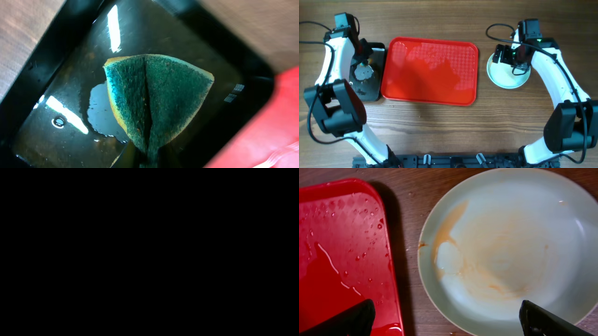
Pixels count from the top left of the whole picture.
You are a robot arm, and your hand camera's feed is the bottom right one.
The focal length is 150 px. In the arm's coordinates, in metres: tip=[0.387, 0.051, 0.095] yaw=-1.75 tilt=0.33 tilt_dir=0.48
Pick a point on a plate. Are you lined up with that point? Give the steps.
Plate: at (504, 252)
Going straight down, the gripper lands at: (464, 266)
Offset right in the image ≈ 0.047 m
Offset up in the image ≈ 0.019 m
Image right, in the arm's axes = (cos(yaw), sin(yaw)) = (cos(-1.75), sin(-1.75)) = (-0.178, -0.984)
Image up, in the arm's axes = (-sin(yaw), cos(yaw)) = (0.984, -0.178)
Move = offset right · image right + offset up · image up = 0.047 · (-0.178, -0.984) + 0.019 · (0.984, -0.178) = (0.010, -0.050) m
Target = tip + move = (0.387, 0.051) + (0.010, -0.050) = (0.397, 0.001) m
Length of the move = √(0.010² + (-0.050)²) = 0.051 m
Lined up (within 0.02 m)? 0.051 ≥ 0.02, so no
